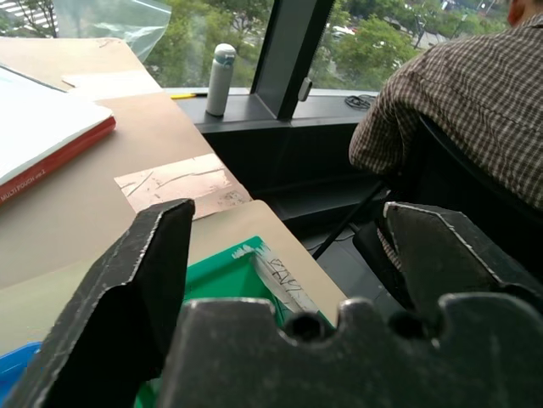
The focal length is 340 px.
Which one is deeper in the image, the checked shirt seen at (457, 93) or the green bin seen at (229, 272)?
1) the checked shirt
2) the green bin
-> 1
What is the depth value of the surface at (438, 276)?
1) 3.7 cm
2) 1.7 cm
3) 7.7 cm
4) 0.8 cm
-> 3
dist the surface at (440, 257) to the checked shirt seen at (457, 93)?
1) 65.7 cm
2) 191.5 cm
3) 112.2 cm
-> 1
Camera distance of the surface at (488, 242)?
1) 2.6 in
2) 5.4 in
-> 1
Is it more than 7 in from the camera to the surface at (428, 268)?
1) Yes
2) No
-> 2
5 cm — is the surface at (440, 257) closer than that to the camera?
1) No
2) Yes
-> 1
